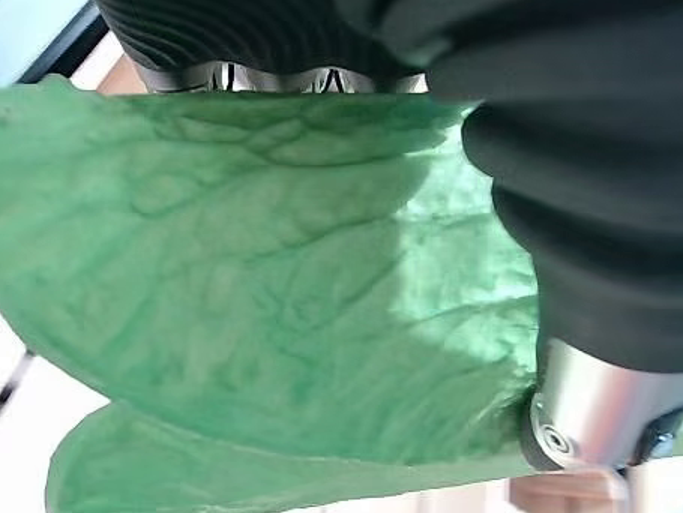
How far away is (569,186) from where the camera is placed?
0.186ft

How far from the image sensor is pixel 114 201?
0.305ft

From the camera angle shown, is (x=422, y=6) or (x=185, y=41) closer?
(x=422, y=6)

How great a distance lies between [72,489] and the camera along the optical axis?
0.358 feet

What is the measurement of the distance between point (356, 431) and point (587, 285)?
58 mm

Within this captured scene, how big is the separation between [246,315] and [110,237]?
3.0cm

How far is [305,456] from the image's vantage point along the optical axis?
0.332ft

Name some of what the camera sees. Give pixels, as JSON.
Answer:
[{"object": "cabbage leaf", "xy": [266, 302]}]

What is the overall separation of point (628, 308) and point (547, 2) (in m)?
0.04

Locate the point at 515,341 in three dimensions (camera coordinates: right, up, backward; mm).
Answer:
(37, -18, -100)

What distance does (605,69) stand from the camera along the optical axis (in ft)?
0.15

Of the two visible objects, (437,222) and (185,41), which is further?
(437,222)

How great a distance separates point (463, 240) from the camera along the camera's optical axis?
0.327 ft

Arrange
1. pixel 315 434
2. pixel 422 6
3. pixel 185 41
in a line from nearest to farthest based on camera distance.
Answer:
pixel 422 6 < pixel 185 41 < pixel 315 434

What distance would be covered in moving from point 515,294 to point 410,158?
0.117 feet

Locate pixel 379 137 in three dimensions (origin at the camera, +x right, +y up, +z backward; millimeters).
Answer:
(7, 24, -98)

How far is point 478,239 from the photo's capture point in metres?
0.10

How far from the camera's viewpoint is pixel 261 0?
6.9cm
